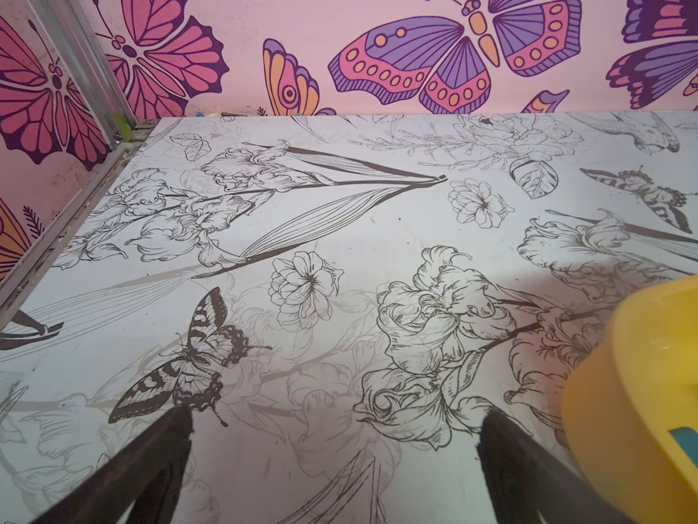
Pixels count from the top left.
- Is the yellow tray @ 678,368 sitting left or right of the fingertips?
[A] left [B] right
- [B]
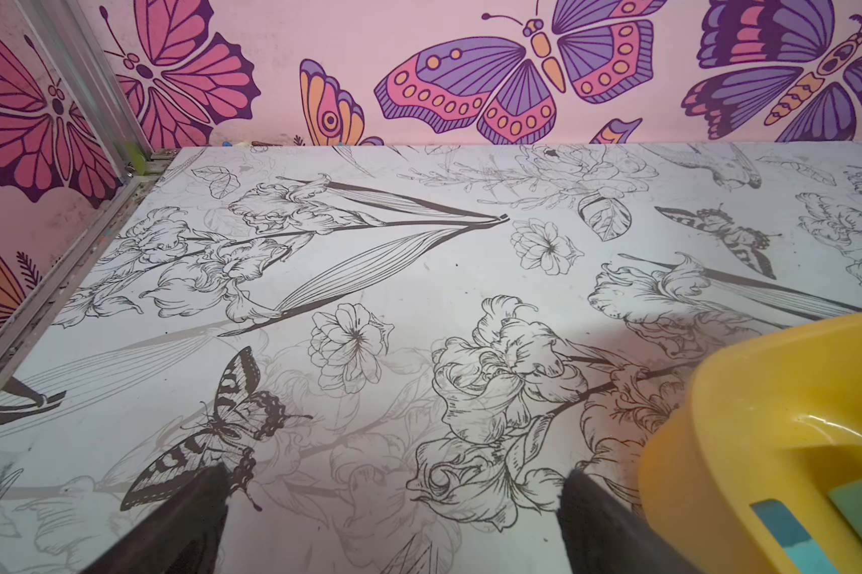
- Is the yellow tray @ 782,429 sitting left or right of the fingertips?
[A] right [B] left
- [A]
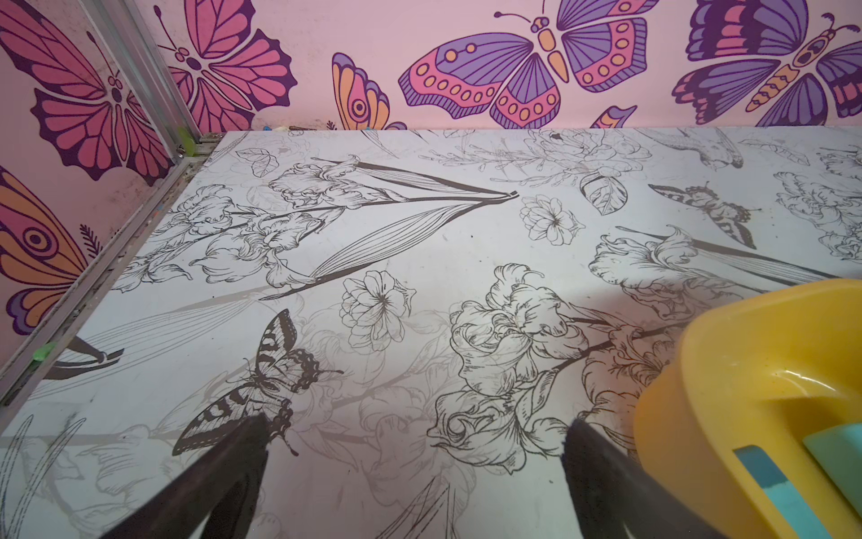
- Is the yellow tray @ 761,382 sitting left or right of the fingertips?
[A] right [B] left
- [A]
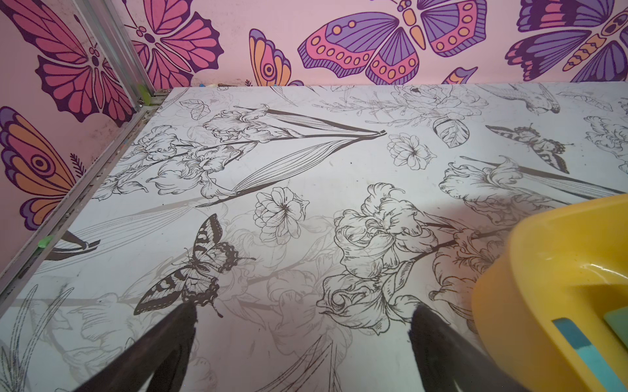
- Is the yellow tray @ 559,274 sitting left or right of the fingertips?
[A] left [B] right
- [B]
